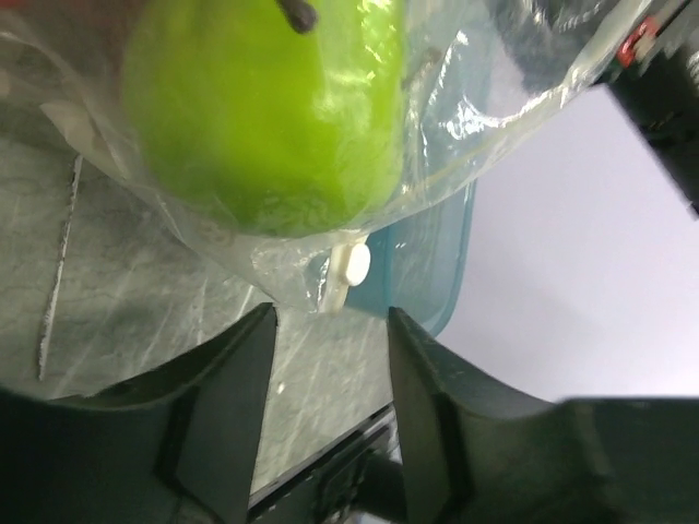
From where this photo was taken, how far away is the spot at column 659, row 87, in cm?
~20.4 cm
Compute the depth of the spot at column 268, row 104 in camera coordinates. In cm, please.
~8.4 cm
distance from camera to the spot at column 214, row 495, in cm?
~8.6 cm
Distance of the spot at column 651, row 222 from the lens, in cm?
~63.0 cm
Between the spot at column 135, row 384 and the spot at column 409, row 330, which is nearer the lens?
The spot at column 135, row 384
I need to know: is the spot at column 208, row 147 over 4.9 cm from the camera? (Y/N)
Y
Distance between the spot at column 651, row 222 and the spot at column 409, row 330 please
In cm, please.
~67.8 cm
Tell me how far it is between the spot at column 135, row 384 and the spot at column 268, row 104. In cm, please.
~5.8 cm
